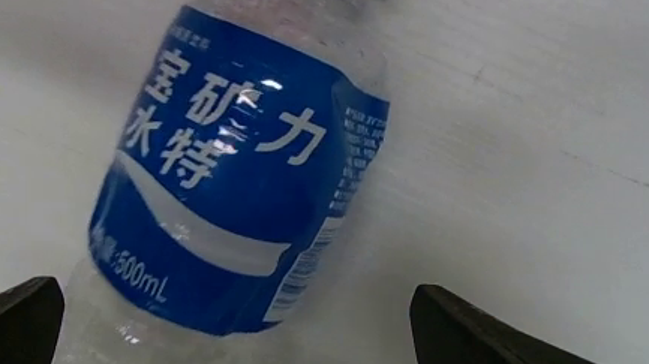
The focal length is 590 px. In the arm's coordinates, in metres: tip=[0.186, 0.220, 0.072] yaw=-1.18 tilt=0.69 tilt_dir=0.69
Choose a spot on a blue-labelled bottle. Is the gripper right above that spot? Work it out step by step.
Blue-labelled bottle: pixel (254, 129)
Going straight down, the gripper lands at: (234, 300)
Offset right in the image ≈ 0.006 m
Offset up in the image ≈ 0.044 m
Image right, in the arm's axes = (cos(yaw), sin(yaw)) = (cos(-1.18), sin(-1.18)) = (0.381, -0.925)
Image up, in the arm's axes = (-sin(yaw), cos(yaw)) = (0.925, 0.381)
Move = offset right · image right + offset up · image up = 0.006 · (0.381, -0.925) + 0.044 · (0.925, 0.381) = (0.043, 0.011) m
Goal = tip + move = (0.186, 0.220) + (0.043, 0.011) = (0.229, 0.231) m
Length of the move = √(0.043² + 0.011²) = 0.044 m
Lined up (within 0.02 m)? 0.044 ≥ 0.02, so no
